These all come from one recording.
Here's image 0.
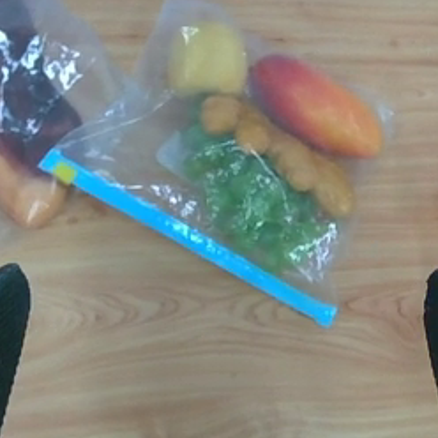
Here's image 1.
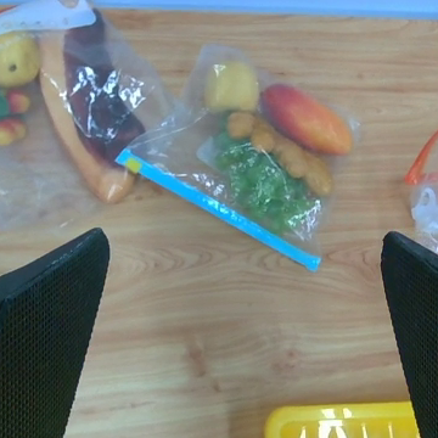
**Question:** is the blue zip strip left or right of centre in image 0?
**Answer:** Left.

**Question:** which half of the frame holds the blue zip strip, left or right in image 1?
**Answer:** Left.

